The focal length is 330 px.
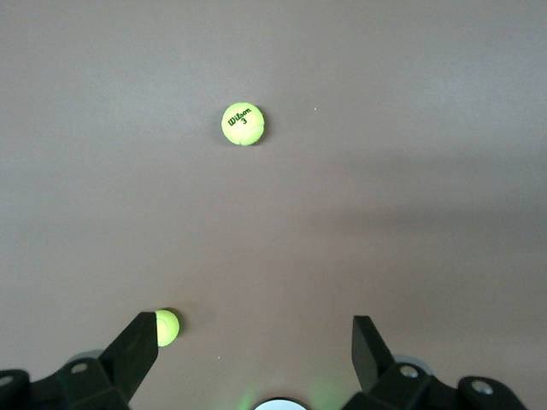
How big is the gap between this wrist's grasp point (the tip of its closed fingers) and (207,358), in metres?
0.600

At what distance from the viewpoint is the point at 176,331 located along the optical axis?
0.643 metres

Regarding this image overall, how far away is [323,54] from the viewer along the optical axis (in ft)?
1.782

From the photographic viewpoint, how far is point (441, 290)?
632 millimetres

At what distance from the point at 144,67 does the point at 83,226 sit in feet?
1.054

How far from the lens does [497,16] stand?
0.520 meters

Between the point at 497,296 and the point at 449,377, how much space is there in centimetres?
19.6

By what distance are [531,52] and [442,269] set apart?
39.0 cm

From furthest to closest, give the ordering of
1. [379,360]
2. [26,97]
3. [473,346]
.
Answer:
[473,346], [26,97], [379,360]

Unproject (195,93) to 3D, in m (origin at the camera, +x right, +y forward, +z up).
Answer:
(-0.139, 0.567, 0.198)

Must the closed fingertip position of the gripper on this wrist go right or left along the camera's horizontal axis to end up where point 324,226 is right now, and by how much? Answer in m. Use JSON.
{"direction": "right", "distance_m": 0.099}

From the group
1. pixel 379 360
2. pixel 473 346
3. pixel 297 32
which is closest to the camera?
pixel 379 360

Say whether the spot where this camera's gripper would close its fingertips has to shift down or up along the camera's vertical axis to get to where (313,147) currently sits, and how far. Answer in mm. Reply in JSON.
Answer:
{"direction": "up", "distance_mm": 170}

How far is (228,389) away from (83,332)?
0.329 meters

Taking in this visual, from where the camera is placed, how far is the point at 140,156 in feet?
1.959

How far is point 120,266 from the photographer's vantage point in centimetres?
65.0

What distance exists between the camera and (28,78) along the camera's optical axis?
0.573 meters

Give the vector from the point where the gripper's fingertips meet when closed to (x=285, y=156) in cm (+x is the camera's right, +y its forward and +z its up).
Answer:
(2.7, 42.1, 15.4)

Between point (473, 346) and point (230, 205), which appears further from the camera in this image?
point (473, 346)

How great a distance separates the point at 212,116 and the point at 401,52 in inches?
13.05

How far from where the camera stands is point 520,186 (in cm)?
58.0

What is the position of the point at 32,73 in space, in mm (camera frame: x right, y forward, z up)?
(-422, 570, 236)

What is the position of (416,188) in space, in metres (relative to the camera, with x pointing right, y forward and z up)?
(0.250, 0.589, 0.036)

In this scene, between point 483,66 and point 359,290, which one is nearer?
point 483,66

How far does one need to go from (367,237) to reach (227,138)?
312 millimetres

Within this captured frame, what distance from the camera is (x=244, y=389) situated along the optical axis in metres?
0.706
